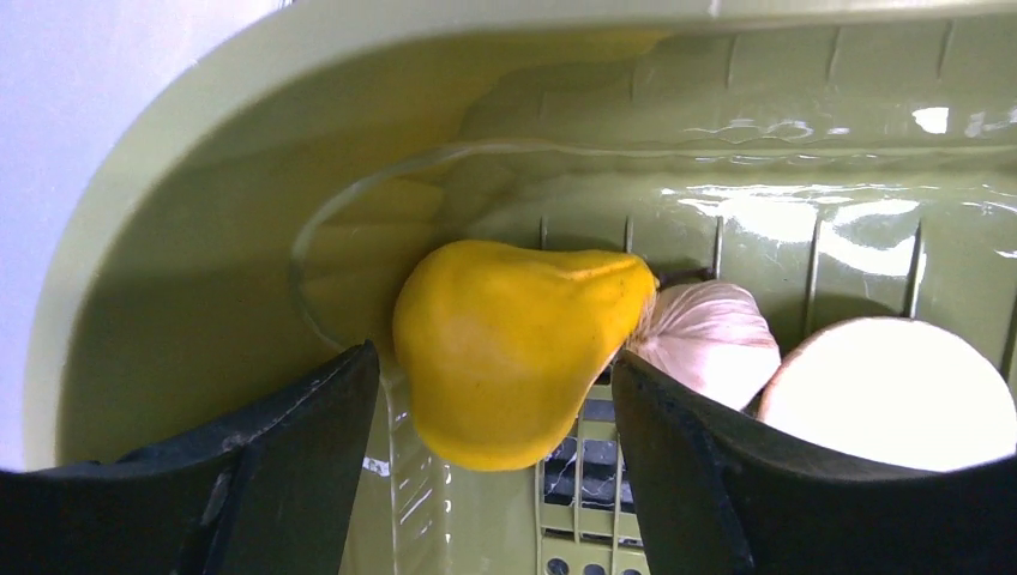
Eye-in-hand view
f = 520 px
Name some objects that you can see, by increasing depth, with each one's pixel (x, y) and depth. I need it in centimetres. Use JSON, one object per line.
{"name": "green plastic basket", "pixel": [268, 215], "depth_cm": 9.0}
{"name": "yellow pear", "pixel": [500, 347], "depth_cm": 14.1}
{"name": "white round object", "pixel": [892, 391], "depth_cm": 14.8}
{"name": "garlic bulb", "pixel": [712, 338], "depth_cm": 15.1}

